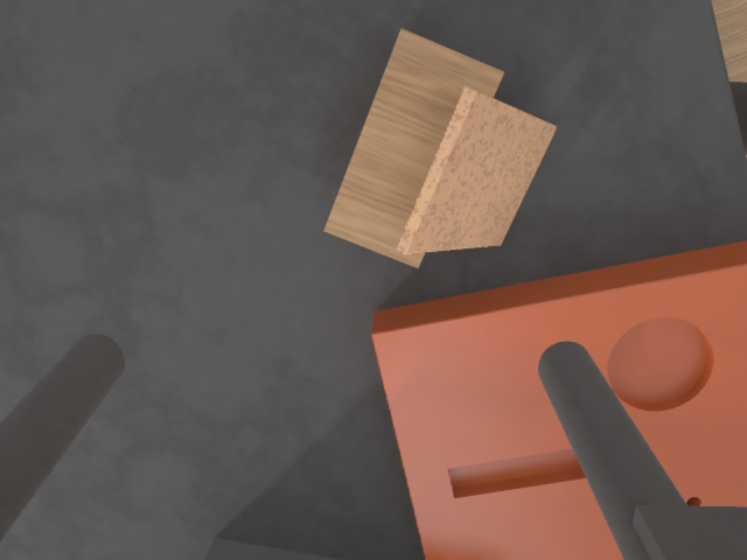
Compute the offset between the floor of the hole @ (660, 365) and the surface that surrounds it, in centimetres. 0.6
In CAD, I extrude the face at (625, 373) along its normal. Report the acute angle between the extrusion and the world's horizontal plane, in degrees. 90
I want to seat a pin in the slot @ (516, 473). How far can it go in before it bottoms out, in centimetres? 0.7
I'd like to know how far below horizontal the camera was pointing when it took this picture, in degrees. 72
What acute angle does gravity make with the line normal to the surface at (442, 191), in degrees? 59
